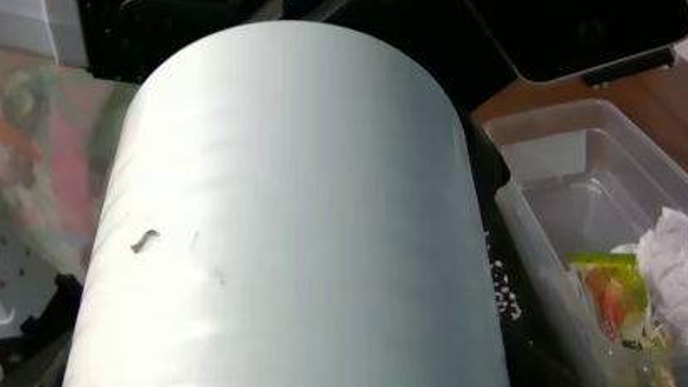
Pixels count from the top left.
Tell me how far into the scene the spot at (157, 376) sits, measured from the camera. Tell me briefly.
The depth is 6.2 centimeters.
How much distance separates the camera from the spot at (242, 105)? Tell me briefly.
Approximately 8.1 centimeters.
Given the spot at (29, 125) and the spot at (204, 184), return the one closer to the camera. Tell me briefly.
The spot at (204, 184), it seems.
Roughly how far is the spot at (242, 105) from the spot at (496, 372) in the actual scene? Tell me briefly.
My estimate is 5.3 centimeters.
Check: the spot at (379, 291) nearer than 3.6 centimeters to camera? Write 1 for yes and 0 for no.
0
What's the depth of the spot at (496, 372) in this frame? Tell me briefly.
Estimated at 8.0 centimeters.
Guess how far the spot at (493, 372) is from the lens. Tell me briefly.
Somewhere near 7.8 centimeters.
